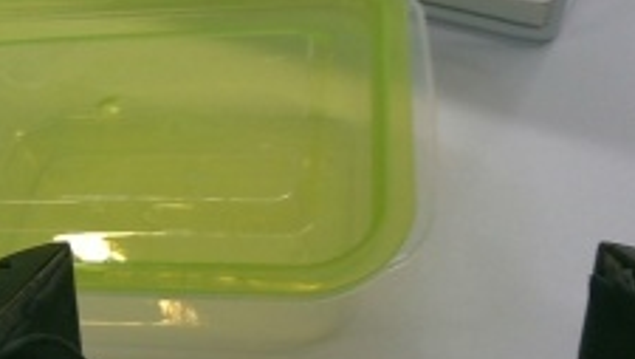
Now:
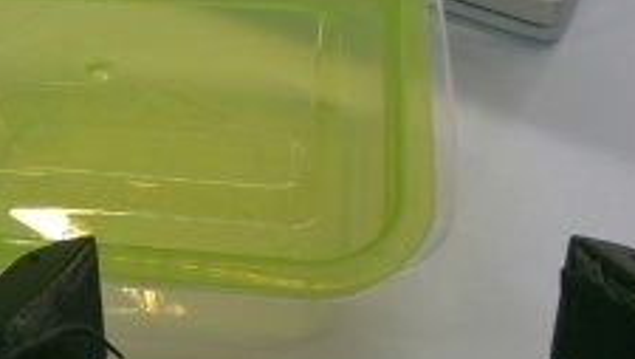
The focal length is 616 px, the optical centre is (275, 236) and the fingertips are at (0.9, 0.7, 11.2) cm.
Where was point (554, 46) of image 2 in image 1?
[549, 45]
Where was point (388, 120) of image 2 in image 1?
[374, 127]
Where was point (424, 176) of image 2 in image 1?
[404, 180]
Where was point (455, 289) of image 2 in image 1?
[458, 286]
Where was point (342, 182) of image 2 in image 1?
[342, 189]
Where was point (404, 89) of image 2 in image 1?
[388, 98]
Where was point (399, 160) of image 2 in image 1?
[380, 166]
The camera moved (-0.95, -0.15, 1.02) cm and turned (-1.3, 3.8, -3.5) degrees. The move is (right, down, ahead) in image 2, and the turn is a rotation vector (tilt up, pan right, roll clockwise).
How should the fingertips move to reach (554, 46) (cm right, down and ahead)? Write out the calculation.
Match in image 1: (549, 45)
Lens distortion: small
Corrected for the turn = (549, 45) rotated by (1.3, -3.8, 3.5) degrees = (514, 51)
Disparity in x = 514 - 554 = -40 px
Pixels from centre = 514 - 275 = 239 px
Depth = (focal length * move right - pixels from centre * move ahead) / disparity = (616 * (-0.95) - 239 * 1.02) / (-40) = (-585.2 - 243.78) / (-40) = -828.98 / (-40) = 20.7 cm
Right of the camera = (x - centre x) * depth / focal length = (554 - 275) * 20.7 / 616 = 9.4 cm
Down from the camera = (y - centre y) * depth / focal length = (46 - 236) * 20.7 / 616 = -6.4 cm
Offset = (right, down, depth) - fingertips = (9.4, -6.4, 20.7) - (0.9, 0.7, 11.2) = (8.5, -7.1, 9.5) cm
Between the fingers? no
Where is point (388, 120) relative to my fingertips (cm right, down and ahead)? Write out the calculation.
Match in image 1: (374, 127)
Lens distortion: small
Corrected for the turn = (374, 127) rotated by (1.3, -3.8, 3.5) degrees = (340, 119)
Disparity in x = 340 - 388 = -48 px
Pixels from centre = 340 - 275 = 65 px
Depth = (focal length * move right - pixels from centre * move ahead) / disparity = (616 * (-0.95) - 65 * 1.02) / (-48) = (-585.2 - 66.3) / (-48) = -651.5 / (-48) = 13.6 cm
Right of the camera = (x - centre x) * depth / focal length = (388 - 275) * 13.6 / 616 = 2.5 cm
Down from the camera = (y - centre y) * depth / focal length = (120 - 236) * 13.6 / 616 = -2.6 cm
Offset = (right, down, depth) - fingertips = (2.5, -2.6, 13.6) - (0.9, 0.7, 11.2) = (1.6, -3.3, 2.4) cm
Between the fingers? no
